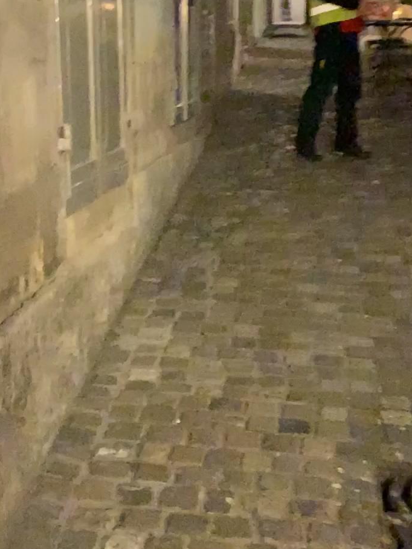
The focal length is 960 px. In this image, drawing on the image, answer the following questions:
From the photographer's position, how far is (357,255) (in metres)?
4.46

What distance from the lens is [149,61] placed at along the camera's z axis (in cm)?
480

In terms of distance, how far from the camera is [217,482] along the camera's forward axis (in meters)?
2.49

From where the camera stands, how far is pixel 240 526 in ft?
7.52

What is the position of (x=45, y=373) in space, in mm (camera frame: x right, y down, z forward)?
(-436, 269, 2634)

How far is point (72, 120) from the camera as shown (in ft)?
9.47

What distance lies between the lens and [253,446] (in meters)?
2.69

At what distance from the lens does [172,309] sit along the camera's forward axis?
3701mm

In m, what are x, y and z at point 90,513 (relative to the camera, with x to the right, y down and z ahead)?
(-0.28, 0.57, 2.32)

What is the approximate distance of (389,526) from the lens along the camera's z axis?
2.32m

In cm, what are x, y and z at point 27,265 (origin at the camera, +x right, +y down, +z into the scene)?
(-46, -2, 248)

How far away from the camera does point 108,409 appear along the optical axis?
2865 mm
